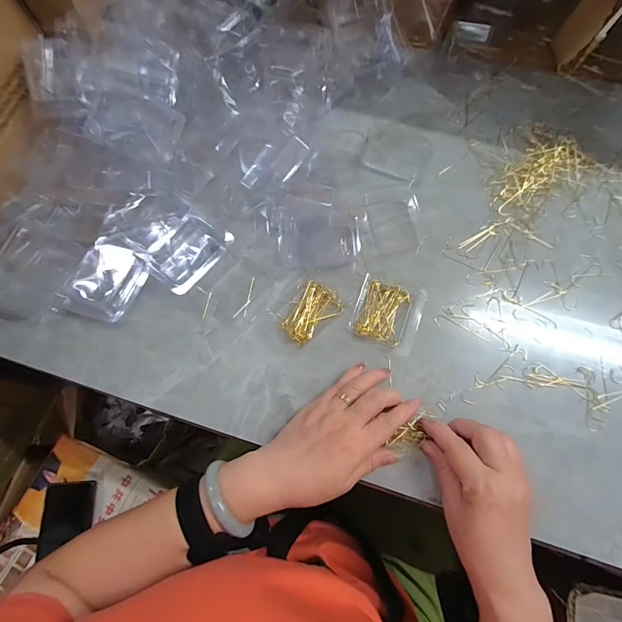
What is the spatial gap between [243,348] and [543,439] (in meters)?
0.316

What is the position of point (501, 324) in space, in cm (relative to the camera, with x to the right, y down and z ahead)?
(20.7, 1.5, 38.1)

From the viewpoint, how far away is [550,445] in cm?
34.0

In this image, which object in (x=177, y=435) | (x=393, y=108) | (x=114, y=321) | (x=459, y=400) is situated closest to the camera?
(x=459, y=400)

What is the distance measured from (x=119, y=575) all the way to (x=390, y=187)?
0.473 m

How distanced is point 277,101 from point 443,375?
0.422 m

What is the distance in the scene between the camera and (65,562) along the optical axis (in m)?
0.278

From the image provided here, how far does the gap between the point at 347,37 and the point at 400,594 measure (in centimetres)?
71.9

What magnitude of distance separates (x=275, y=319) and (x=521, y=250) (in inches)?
11.75

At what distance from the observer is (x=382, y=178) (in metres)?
0.448

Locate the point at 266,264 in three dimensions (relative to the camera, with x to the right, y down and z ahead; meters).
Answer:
(-0.053, -0.056, 0.417)

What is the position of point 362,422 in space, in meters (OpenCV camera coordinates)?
(0.046, 0.100, 0.314)

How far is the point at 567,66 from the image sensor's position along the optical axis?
1.645 feet

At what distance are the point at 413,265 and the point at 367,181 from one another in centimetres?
12.6

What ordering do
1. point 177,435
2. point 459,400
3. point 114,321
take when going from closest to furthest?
point 459,400, point 114,321, point 177,435

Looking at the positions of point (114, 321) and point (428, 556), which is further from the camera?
point (428, 556)

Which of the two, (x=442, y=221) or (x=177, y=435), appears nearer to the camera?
(x=442, y=221)

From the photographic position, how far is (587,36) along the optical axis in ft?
1.530

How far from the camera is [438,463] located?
1.051 ft

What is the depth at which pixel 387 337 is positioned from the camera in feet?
1.234

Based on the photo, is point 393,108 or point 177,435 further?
point 177,435

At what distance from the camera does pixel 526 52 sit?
1.740 ft

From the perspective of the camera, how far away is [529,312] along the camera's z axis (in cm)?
38.5
